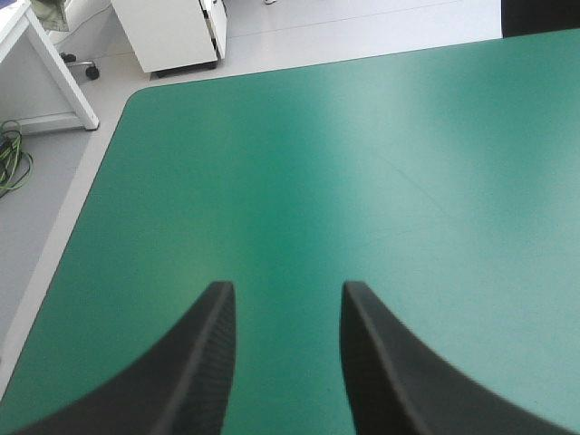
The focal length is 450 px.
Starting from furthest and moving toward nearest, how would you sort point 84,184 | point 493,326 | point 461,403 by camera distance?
point 84,184, point 493,326, point 461,403

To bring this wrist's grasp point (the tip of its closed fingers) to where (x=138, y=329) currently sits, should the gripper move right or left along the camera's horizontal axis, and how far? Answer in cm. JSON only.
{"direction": "left", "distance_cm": 14.7}

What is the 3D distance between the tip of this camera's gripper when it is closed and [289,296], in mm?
325

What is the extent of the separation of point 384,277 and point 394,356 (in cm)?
36.5

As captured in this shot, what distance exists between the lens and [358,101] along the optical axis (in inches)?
24.40

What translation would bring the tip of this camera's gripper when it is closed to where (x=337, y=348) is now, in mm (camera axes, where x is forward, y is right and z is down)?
(277, 43, 104)

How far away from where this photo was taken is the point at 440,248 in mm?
444

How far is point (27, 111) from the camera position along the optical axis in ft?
7.125

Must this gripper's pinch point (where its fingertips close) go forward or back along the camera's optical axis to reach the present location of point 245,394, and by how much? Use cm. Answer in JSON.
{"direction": "forward", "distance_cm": 26.4}

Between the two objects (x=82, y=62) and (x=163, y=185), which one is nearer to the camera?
(x=163, y=185)

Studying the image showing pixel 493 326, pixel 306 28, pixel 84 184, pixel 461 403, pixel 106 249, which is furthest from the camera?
pixel 306 28

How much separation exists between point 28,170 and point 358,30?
177.9cm

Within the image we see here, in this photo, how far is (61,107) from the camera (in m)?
2.156

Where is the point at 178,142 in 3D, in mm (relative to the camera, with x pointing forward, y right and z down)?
(627, -150, -73)

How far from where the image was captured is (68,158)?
2.094 metres

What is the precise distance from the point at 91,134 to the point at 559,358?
86.94 inches

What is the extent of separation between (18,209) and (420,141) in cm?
189.3

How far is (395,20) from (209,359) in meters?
2.576

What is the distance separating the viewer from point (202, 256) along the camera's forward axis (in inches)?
19.25

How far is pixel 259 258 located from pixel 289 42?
2186 mm

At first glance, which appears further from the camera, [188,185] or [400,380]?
[188,185]

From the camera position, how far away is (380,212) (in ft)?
1.596

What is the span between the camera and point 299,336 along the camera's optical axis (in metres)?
0.410

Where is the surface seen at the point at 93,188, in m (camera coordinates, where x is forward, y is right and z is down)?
(0.595, -0.254, -0.008)

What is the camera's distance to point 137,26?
221.3 cm

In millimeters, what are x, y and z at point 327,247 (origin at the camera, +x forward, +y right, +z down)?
(468, 43, 55)

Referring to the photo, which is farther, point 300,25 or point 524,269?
point 300,25
